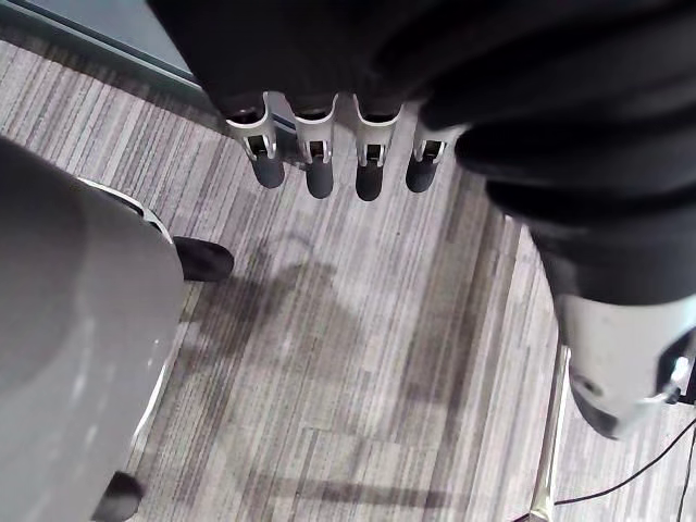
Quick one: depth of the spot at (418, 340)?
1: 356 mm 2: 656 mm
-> 2
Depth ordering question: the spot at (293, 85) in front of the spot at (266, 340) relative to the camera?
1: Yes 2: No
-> 1
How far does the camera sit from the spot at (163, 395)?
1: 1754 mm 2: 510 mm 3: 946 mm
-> 2
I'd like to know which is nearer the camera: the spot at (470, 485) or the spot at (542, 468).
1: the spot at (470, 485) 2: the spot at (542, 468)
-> 2
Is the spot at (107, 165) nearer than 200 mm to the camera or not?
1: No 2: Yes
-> 1
